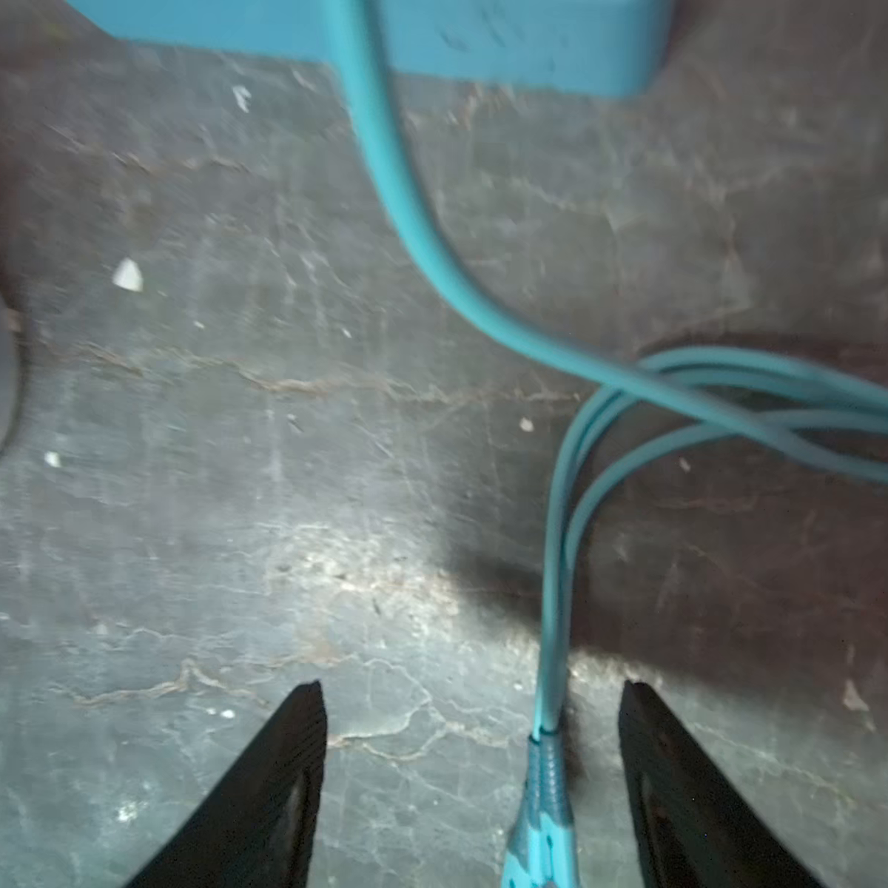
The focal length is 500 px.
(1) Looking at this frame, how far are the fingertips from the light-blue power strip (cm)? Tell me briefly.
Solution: Measured from the fingertips, the light-blue power strip is 12.6 cm away.
